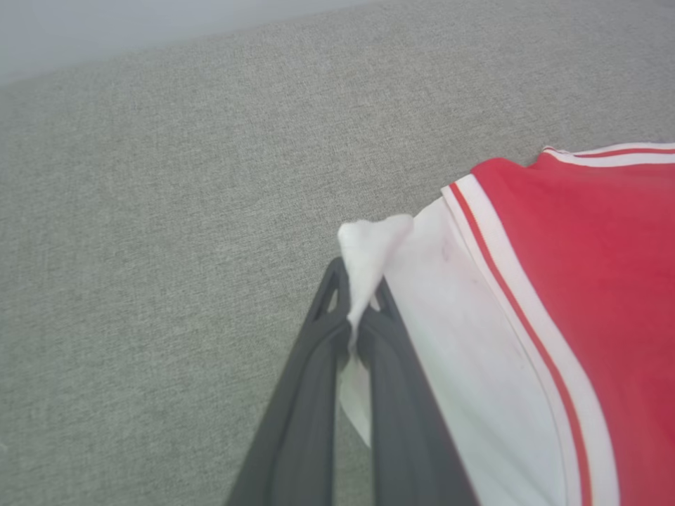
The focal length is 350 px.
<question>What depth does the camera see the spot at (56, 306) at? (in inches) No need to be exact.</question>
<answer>Roughly 7 inches from the viewpoint.</answer>
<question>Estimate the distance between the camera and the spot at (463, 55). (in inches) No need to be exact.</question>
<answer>About 9 inches from the camera.</answer>
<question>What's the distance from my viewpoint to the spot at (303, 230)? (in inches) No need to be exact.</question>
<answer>The spot at (303, 230) sits about 7 inches away.</answer>
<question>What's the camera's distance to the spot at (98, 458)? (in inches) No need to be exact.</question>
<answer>Maybe 6 inches.</answer>
